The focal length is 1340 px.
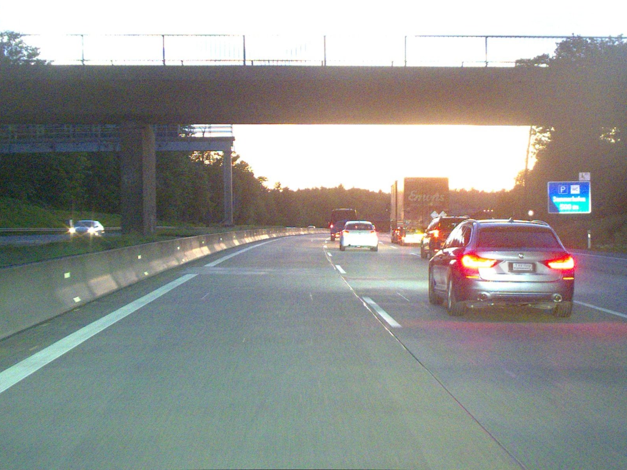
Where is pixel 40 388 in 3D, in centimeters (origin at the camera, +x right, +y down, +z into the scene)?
(-230, 129, 1129)

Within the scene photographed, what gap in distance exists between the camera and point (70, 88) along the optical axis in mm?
45101

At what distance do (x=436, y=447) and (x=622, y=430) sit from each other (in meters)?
1.61

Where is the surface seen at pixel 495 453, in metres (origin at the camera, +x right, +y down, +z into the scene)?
(1.16, 1.38, 8.56)

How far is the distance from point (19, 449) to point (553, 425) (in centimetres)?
379

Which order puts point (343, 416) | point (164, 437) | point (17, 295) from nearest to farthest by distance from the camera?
point (164, 437) < point (343, 416) < point (17, 295)

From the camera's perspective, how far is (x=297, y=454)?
8.39 meters

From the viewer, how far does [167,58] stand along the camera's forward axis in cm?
4380

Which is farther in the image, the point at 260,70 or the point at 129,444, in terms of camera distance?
the point at 260,70

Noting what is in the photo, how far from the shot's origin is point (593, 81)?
1747 inches

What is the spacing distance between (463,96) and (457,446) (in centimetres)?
3709

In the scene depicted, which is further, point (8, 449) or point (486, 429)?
point (486, 429)

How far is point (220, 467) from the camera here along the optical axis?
25.8 ft

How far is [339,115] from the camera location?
47198 mm

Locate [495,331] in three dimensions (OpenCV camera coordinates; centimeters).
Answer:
(233, 123, 1724)

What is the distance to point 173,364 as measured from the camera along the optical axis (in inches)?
521

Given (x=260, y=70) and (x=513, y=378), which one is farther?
(x=260, y=70)

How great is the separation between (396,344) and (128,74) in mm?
29853

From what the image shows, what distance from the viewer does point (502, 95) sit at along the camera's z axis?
4515 centimetres

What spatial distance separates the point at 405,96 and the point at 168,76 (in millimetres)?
7942

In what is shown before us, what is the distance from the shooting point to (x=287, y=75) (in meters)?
43.7

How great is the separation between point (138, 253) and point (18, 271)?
41.8 feet

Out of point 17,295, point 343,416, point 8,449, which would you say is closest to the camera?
point 8,449
